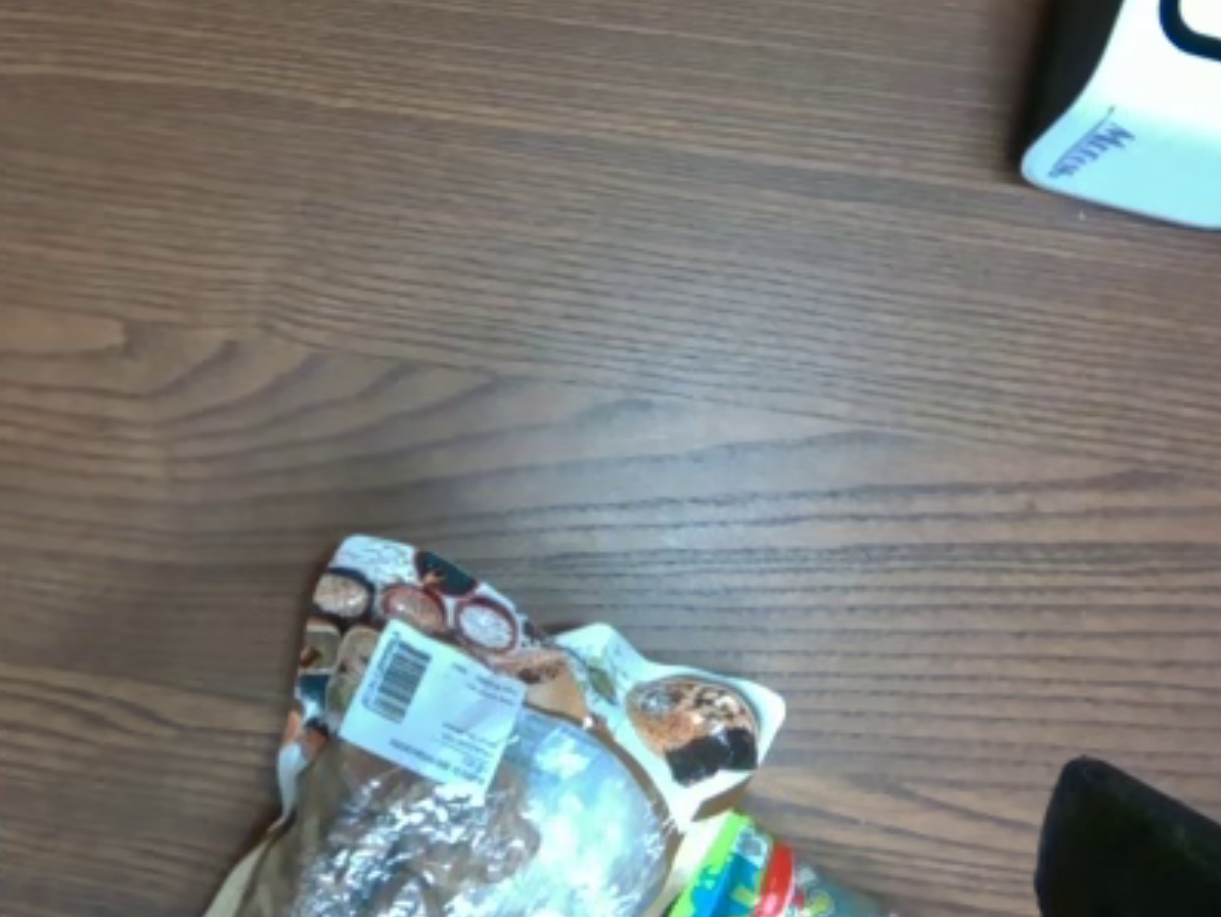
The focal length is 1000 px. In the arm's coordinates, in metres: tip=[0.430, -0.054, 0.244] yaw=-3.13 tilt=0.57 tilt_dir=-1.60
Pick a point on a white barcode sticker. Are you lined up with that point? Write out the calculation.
White barcode sticker: at (431, 716)
Going straight down, the gripper lands at: (477, 647)
Offset right in the image ≈ -0.013 m
Offset up in the image ≈ -0.021 m
Image right, in the arm's axes = (cos(yaw), sin(yaw)) = (cos(-3.13), sin(-3.13)) = (-1.000, -0.012)
Image up, in the arm's axes = (-sin(yaw), cos(yaw)) = (0.012, -1.000)
Move = offset right × image right + offset up × image up = -0.013 × (-1.000, -0.012) + (-0.021) × (0.012, -1.000) = (0.013, 0.021) m
Goal = tip + move = (0.430, -0.054) + (0.013, 0.021) = (0.443, -0.033) m
Length of the move = √(0.013² + 0.021²) = 0.025 m
Lined up (within 0.02 m)? 0.025 ≥ 0.02, so no
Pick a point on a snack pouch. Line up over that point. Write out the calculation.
Snack pouch: at (519, 765)
Going straight down, the gripper lands at: (477, 647)
Offset right in the image ≈ 0.014 m
Offset up in the image ≈ -0.035 m
Image right, in the arm's axes = (cos(yaw), sin(yaw)) = (cos(-3.13), sin(-3.13)) = (-1.000, -0.012)
Image up, in the arm's axes = (-sin(yaw), cos(yaw)) = (0.012, -1.000)
Move = offset right × image right + offset up × image up = 0.014 × (-1.000, -0.012) + (-0.035) × (0.012, -1.000) = (-0.014, 0.035) m
Goal = tip + move = (0.430, -0.054) + (-0.014, 0.035) = (0.416, -0.019) m
Length of the move = √((-0.014)² + 0.035²) = 0.038 m
Lined up before the move (within 0.02 m)? 0.038 ≥ 0.02, so no
